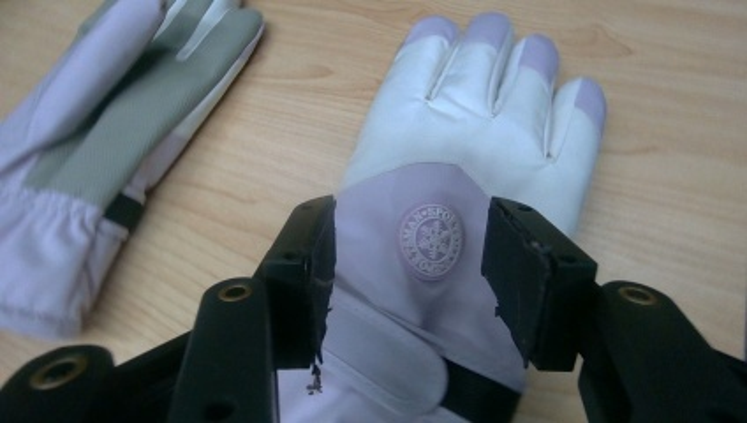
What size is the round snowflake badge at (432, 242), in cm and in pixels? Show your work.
Physical size ≈ 2.2 cm
Edges: (400, 242), (462, 242)
Size in the image = 462 - 400 = 62 px
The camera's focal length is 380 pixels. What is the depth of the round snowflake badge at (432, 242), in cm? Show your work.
Depth = focal length · physical size / size in the image = 380 · 2.2 / 62 = 13.5 cm
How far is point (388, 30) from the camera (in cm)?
24.8
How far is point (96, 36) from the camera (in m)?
0.197
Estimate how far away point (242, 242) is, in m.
0.199
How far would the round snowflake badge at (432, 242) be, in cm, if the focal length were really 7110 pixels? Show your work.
Depth = focal length · physical size / size in the image = 7110 · 2.2 / 62 = 252.3 cm
